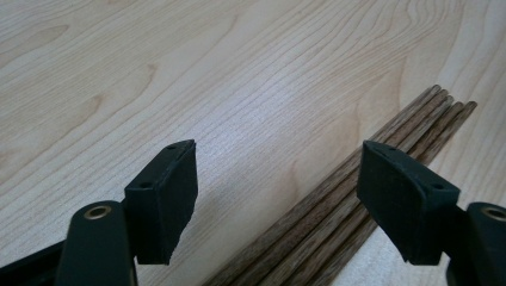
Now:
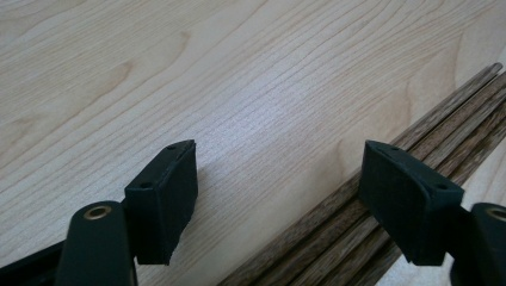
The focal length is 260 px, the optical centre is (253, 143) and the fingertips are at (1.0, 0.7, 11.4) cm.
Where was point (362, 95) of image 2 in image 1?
[315, 118]
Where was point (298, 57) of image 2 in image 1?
[257, 84]
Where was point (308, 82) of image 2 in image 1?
[266, 108]
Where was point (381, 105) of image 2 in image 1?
[332, 126]
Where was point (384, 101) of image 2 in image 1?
[336, 122]
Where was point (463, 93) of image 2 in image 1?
[406, 114]
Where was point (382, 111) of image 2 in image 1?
[333, 131]
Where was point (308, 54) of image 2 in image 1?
[266, 80]
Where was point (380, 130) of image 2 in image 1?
[331, 149]
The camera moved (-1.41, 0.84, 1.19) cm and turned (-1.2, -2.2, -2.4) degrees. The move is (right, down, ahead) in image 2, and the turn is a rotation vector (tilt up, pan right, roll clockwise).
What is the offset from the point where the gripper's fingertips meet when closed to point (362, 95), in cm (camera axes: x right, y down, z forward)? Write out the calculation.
Same point in image 1: (315, 118)
Lens distortion: small
With the camera's turn undone = (315, 118) rotated by (1.2, 2.2, 2.4) degrees = (327, 115)
Disparity in x = 327 - 362 = -35 px
Pixels from centre = 327 - 253 = 74 px
Depth = (focal length · move right - pixels from centre · move ahead) / disparity = (260 · (-1.41) - 74 · 1.19) / (-35) = (-366.6 - 88.06) / (-35) = -454.66 / (-35) = 13.0 cm
Right of the camera = (x - centre x) · depth / focal length = (362 - 253) · 13.0 / 260 = 5.5 cm
Down from the camera = (y - centre y) · depth / focal length = (95 - 143) · 13.0 / 260 = -2.4 cm
Offset = (right, down, depth) - fingertips = (5.5, -2.4, 13.0) - (1.0, 0.7, 11.4) = (4.5, -3.1, 1.6) cm
Between the fingers? no
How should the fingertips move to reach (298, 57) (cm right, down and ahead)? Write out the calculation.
Same point in image 1: (257, 84)
Lens distortion: small
With the camera's turn undone = (257, 84) rotated by (1.2, 2.2, 2.4) degrees = (270, 79)
Disparity in x = 270 - 298 = -28 px
Pixels from centre = 270 - 253 = 17 px
Depth = (focal length · move right - pixels from centre · move ahead) / disparity = (260 · (-1.41) - 17 · 1.19) / (-28) = (-366.6 - 20.23) / (-28) = -386.83 / (-28) = 13.8 cm
Right of the camera = (x - centre x) · depth / focal length = (298 - 253) · 13.8 / 260 = 2.4 cm
Down from the camera = (y - centre y) · depth / focal length = (57 - 143) · 13.8 / 260 = -4.6 cm
Offset = (right, down, depth) - fingertips = (2.4, -4.6, 13.8) - (1.0, 0.7, 11.4) = (1.4, -5.3, 2.4) cm
Between the fingers? no
